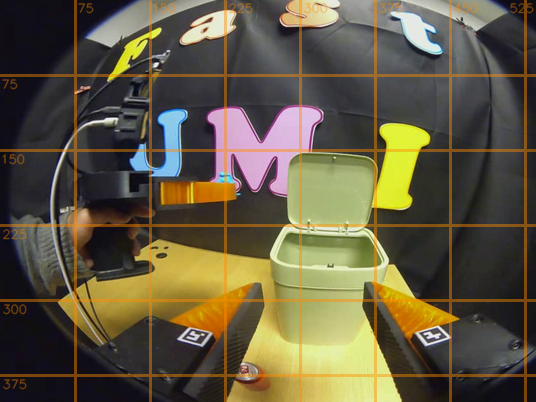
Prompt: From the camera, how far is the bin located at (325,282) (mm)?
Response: 275

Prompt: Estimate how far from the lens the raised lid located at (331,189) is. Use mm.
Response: 427

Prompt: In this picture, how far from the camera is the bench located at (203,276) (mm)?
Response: 659

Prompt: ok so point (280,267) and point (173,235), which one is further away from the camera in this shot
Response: point (173,235)

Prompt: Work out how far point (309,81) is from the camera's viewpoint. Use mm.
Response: 483

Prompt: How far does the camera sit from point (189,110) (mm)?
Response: 577

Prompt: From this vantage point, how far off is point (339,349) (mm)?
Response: 331

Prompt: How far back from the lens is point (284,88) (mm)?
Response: 505

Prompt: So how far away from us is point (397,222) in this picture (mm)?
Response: 567

